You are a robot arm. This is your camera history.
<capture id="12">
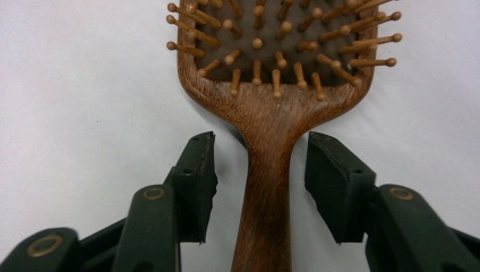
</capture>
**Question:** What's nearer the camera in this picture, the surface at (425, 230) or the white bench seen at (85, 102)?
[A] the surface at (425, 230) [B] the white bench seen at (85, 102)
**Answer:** A

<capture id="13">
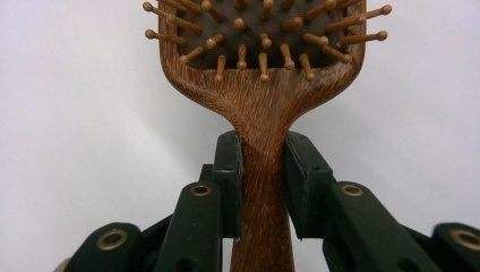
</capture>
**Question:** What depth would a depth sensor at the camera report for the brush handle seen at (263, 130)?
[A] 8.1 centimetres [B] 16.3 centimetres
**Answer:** A

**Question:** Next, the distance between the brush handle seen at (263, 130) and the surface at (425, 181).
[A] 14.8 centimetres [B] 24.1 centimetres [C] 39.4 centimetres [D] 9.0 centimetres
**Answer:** A

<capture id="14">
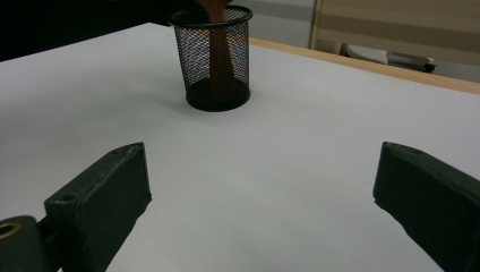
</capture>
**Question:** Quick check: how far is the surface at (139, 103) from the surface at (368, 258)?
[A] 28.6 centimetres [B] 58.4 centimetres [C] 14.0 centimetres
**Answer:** A

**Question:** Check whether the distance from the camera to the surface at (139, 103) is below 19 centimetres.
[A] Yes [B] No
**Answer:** B

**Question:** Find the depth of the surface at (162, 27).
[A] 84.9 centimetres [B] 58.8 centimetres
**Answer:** B

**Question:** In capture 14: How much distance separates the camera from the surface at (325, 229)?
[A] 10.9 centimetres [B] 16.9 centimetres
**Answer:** B

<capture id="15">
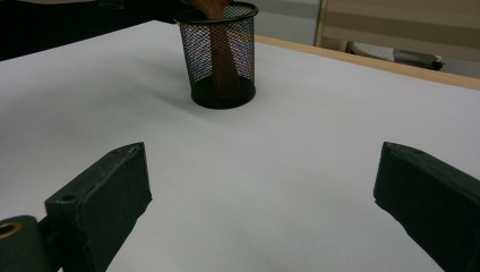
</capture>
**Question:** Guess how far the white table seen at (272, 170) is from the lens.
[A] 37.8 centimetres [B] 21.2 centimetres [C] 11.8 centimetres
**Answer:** B

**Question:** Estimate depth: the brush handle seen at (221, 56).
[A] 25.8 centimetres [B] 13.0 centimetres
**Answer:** A

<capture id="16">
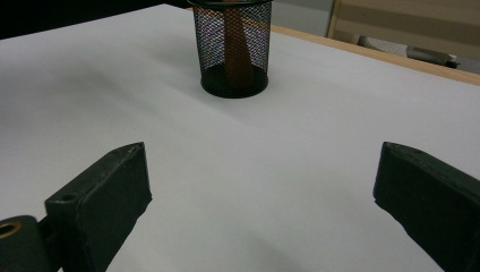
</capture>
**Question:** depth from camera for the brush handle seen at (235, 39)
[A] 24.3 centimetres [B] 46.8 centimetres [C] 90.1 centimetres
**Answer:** A

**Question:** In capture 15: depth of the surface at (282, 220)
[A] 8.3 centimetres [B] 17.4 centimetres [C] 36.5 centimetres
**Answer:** B

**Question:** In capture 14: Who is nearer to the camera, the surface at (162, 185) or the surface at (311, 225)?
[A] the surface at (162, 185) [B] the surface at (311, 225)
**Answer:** B

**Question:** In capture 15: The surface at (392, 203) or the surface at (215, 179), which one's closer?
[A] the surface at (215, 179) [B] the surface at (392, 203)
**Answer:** B

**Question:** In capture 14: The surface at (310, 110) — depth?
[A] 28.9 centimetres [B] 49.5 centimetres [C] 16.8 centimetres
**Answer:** A

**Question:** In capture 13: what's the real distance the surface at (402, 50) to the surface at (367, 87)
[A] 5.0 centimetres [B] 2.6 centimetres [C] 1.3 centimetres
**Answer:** A

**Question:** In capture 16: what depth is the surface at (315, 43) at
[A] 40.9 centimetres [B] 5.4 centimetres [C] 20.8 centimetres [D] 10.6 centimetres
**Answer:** A

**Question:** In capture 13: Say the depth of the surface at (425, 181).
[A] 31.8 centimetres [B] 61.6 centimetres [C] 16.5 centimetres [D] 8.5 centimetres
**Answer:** C

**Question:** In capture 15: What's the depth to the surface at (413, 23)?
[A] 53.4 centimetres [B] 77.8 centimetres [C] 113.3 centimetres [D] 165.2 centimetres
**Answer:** C

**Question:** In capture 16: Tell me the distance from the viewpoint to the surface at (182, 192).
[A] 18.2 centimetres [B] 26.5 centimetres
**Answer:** A

